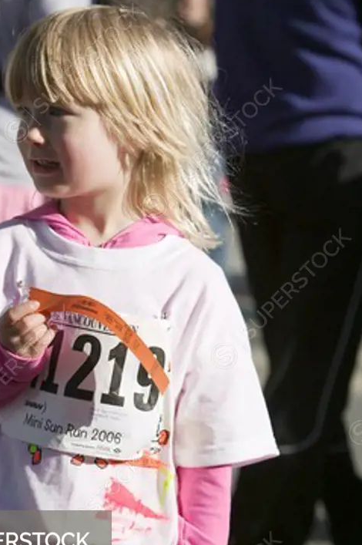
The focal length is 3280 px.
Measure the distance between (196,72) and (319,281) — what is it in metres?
3.55

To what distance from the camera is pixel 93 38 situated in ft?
17.1

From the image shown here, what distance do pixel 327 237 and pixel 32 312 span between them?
412 centimetres

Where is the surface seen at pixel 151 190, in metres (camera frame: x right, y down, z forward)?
(-0.05, -0.14, 5.43)

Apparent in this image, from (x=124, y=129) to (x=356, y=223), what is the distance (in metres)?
3.79

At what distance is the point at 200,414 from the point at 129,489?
0.17 meters

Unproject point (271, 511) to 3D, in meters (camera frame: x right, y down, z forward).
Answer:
(0.26, 0.68, 9.29)

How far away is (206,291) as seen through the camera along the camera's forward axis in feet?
17.0

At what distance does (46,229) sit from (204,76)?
57 centimetres

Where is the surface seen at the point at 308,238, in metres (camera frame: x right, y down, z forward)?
(0.35, -0.09, 9.04)

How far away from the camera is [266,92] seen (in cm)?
903

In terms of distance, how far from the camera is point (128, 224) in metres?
5.36

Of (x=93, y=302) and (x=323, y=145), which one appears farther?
(x=323, y=145)

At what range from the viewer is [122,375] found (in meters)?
5.06

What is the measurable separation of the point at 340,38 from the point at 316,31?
69 millimetres

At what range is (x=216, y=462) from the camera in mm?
5092

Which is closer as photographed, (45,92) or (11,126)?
(45,92)

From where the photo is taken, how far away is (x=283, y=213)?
9153mm

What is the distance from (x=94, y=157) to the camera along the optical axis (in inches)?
205

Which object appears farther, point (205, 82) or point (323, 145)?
point (323, 145)

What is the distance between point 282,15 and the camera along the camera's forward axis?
8978mm
